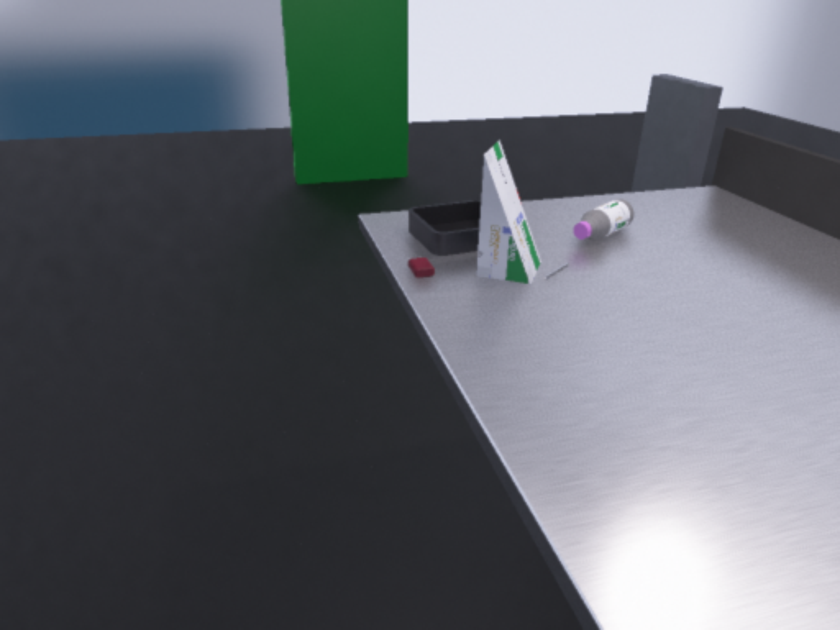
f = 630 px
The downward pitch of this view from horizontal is 29 degrees.
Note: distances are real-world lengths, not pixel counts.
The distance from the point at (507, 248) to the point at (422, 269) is 13.9 centimeters.
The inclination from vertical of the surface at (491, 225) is 0 degrees.
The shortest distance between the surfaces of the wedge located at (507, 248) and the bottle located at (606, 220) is 11.0 centimeters.
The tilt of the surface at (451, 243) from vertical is 0 degrees.
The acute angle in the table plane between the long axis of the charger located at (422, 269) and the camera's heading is 17 degrees.
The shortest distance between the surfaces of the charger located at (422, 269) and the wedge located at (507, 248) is 6.8 centimeters.
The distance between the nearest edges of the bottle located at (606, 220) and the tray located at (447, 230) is 10.7 centimeters.
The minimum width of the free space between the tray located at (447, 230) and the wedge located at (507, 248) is 2.0 centimeters.
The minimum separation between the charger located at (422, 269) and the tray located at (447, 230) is 4.0 centimeters.
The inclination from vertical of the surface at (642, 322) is 90 degrees.
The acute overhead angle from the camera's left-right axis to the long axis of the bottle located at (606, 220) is 45 degrees.
